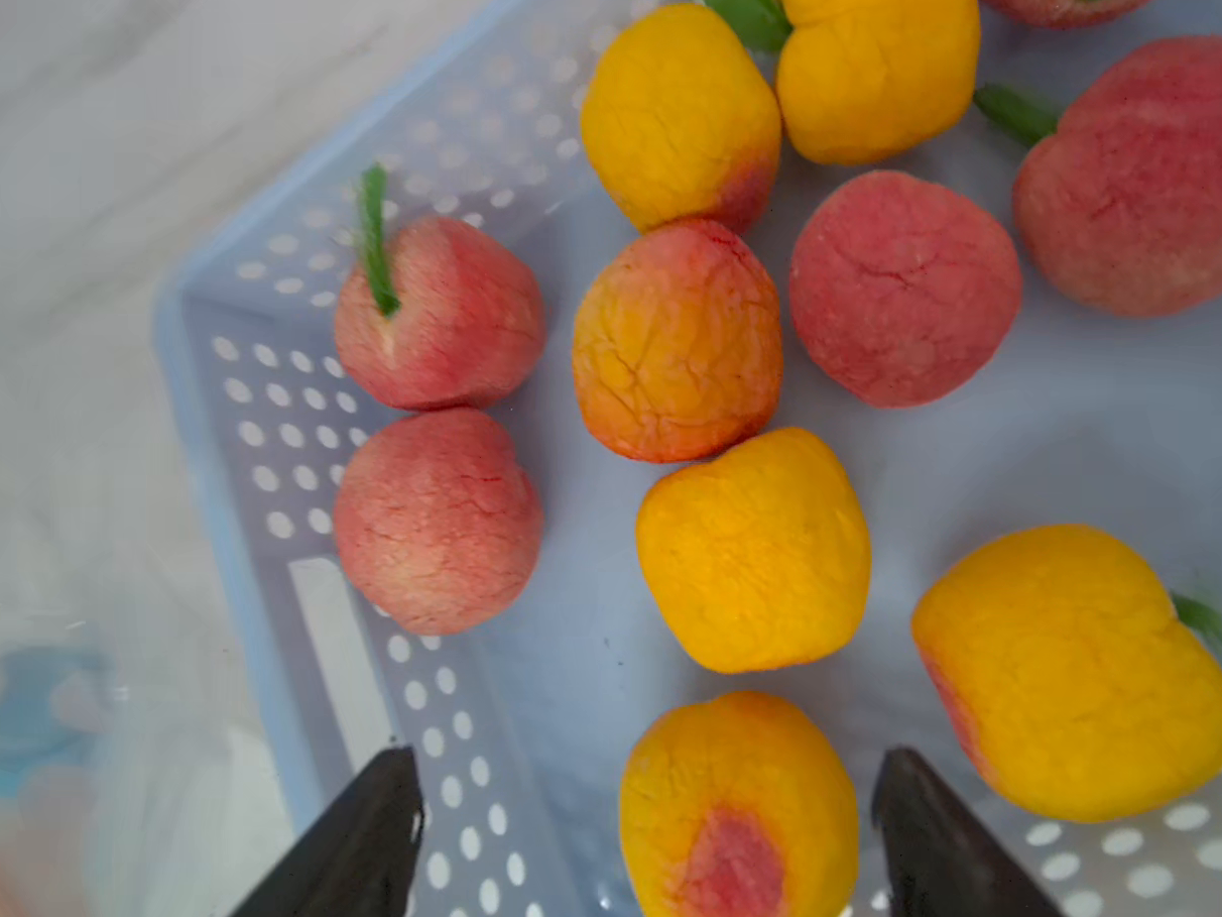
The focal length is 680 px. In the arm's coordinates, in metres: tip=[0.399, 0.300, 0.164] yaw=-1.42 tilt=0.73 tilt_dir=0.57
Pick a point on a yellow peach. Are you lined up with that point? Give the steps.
Yellow peach: pixel (738, 832)
Going straight down, the gripper lands at: (760, 684)
Offset right in the picture: about -0.005 m
Offset up in the picture: about -0.031 m
Picture right, in the arm's axes = (cos(yaw), sin(yaw)) = (cos(-1.42), sin(-1.42)) = (0.150, -0.989)
Picture up, in the arm's axes = (-sin(yaw), cos(yaw)) = (0.989, 0.150)
Move = offset right * picture right + offset up * picture up = -0.005 * (0.150, -0.989) + (-0.031) * (0.989, 0.150) = (-0.031, 0.000) m
Goal = tip + move = (0.399, 0.300) + (-0.031, 0.000) = (0.368, 0.300) m
Length of the move = sqrt((-0.031)^2 + 0.000^2) = 0.031 m
Lined up (within 0.02 m)? 0.031 >= 0.02, so no
